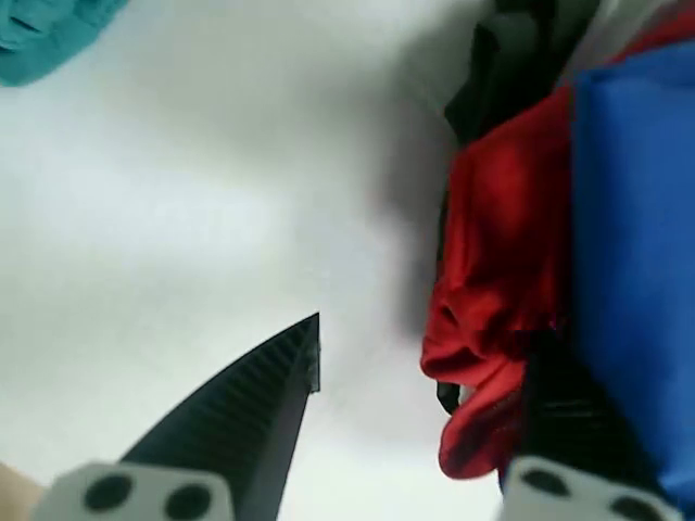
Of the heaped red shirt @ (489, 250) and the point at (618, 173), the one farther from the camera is the heaped red shirt @ (489, 250).
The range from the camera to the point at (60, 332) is 166 millimetres.
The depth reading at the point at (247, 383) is 104 millimetres.
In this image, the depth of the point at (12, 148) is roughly 147 millimetres.
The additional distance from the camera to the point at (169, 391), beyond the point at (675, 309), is 85 millimetres.
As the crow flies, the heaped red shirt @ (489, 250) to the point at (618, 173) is 33 millimetres.
